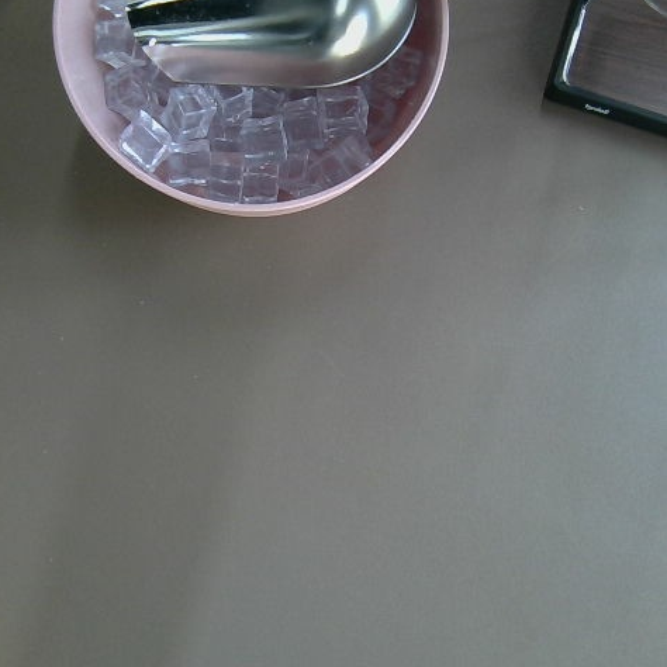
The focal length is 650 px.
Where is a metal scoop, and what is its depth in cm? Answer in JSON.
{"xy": [273, 18], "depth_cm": 33.2}
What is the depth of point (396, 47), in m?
0.331
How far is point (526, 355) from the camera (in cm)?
40.8
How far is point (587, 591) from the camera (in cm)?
39.3
